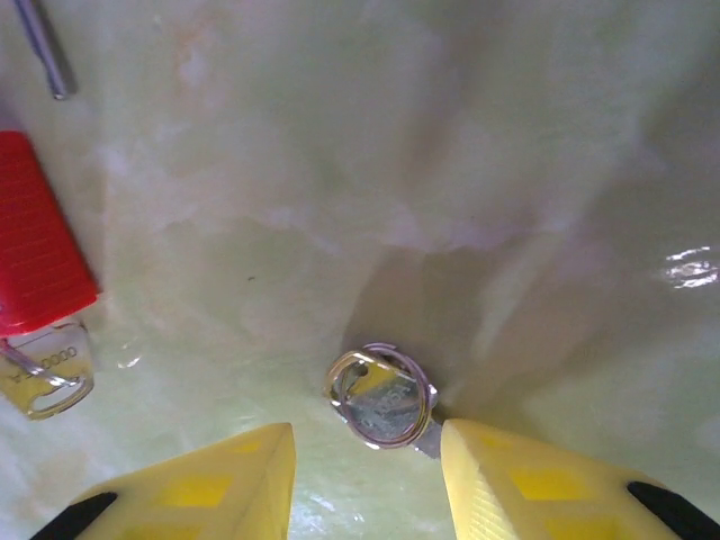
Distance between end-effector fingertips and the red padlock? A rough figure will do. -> 0.08 m
